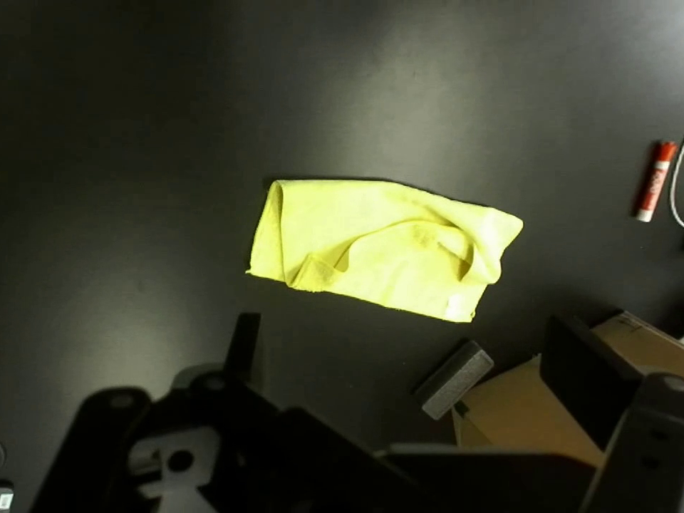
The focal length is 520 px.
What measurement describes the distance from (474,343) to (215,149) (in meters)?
0.49

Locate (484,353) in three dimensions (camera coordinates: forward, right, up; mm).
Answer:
(792, 210, -145)

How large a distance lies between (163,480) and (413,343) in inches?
26.42

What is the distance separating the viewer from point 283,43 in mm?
517

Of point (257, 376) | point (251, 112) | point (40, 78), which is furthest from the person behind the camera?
point (251, 112)

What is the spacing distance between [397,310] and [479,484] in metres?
0.64

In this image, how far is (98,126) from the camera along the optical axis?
480 mm

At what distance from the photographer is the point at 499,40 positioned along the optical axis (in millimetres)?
617

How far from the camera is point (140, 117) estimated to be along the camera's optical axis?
49.2 centimetres

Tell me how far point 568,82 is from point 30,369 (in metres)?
0.72

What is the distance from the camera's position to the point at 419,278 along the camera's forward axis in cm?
69.8

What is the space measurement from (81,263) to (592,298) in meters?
0.76

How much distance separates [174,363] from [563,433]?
0.52 meters

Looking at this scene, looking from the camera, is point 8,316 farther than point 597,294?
No

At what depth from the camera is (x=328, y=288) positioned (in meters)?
0.62

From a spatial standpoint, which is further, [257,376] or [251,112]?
[251,112]

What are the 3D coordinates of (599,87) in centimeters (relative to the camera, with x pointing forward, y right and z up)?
(70.1, 33.0, 21.7)

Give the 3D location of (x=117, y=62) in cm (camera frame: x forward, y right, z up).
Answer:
(46.6, -20.5, 17.8)

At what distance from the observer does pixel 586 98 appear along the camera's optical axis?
699 mm

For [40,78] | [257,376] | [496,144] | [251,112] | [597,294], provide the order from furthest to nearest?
[597,294], [496,144], [251,112], [40,78], [257,376]

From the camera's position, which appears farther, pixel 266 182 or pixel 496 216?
pixel 496 216

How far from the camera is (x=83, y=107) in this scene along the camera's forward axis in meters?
0.47

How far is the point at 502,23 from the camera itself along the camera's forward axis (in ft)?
2.00
